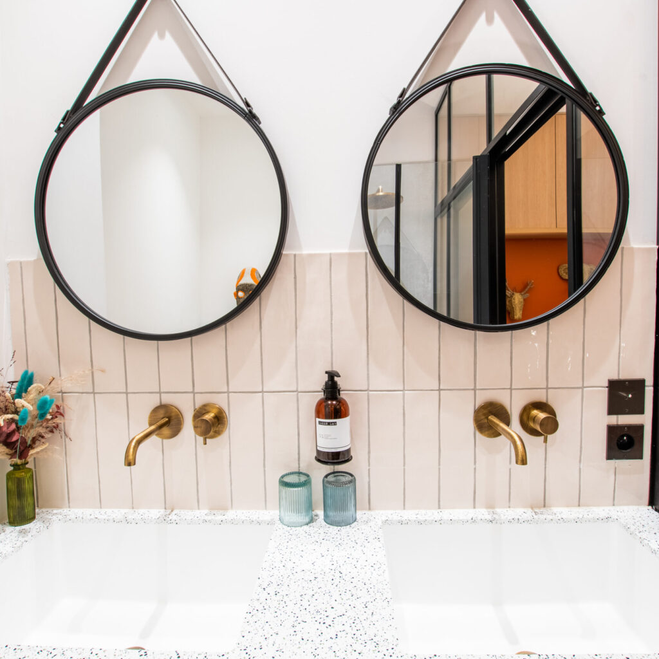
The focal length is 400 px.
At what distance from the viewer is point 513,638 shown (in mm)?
821

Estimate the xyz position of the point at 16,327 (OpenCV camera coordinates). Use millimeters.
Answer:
(-750, -4, 967)

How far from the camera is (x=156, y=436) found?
96cm

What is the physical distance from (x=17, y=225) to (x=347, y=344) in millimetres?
829

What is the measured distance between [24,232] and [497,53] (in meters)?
1.16

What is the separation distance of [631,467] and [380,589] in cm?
68

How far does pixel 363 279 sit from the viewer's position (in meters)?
0.93

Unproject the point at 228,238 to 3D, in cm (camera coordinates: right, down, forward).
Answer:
(-23, -20, 90)

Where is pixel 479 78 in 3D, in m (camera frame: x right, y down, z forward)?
(0.33, -0.55, 0.88)

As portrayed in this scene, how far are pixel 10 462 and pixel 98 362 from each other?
0.27 metres

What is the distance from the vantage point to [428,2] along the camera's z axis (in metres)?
0.89

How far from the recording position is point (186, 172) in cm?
90

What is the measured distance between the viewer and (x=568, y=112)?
0.88m

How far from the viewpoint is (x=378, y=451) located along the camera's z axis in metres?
0.95

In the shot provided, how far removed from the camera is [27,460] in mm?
904

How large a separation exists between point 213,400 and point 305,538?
37cm

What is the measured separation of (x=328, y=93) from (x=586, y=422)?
0.96 meters

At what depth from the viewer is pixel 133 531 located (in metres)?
0.94
